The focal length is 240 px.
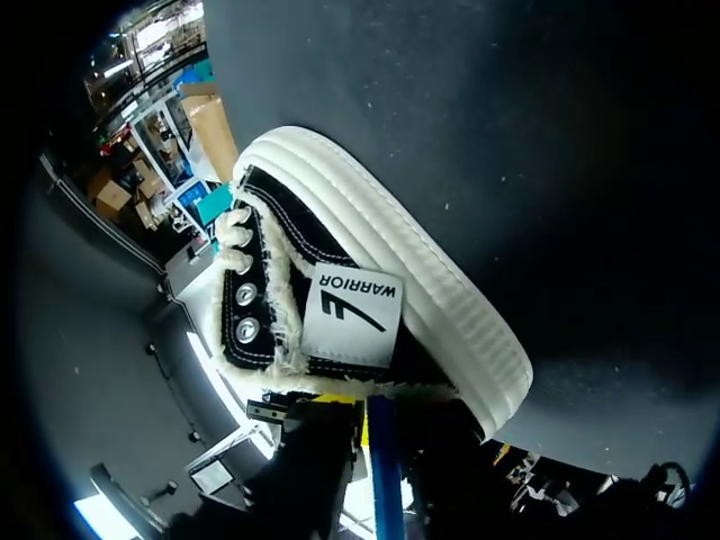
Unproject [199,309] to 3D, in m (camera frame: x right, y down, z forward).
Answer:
(-2.941, 0.383, 3.143)

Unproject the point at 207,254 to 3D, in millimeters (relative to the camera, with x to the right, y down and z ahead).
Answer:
(-2863, -550, 3264)

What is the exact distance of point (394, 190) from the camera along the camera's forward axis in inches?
3.70

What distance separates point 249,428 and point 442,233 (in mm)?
1867

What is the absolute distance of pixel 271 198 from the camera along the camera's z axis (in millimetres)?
116

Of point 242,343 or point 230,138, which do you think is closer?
point 242,343

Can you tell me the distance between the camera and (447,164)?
0.206 feet

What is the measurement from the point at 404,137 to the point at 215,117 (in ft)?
2.745

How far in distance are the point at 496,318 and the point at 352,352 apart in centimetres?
6.1

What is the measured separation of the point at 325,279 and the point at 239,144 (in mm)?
435

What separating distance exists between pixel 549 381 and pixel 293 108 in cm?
19.8

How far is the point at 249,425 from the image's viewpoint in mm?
1323

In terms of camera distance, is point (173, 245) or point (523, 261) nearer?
point (523, 261)

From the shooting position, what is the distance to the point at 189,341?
112.59 inches

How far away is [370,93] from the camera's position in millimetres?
63

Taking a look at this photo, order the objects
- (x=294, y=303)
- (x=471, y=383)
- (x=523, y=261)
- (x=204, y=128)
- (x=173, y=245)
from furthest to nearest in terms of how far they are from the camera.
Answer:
(x=173, y=245)
(x=204, y=128)
(x=294, y=303)
(x=471, y=383)
(x=523, y=261)

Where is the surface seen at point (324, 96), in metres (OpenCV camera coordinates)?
(-0.023, -0.087, 0.080)

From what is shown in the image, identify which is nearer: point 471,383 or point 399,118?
point 399,118

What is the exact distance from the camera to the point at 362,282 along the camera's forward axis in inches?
3.87

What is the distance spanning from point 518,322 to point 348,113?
0.109 meters

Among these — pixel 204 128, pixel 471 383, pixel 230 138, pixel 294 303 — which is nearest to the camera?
pixel 471 383

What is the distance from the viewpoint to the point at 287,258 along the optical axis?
11.3 centimetres

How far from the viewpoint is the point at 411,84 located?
49 mm
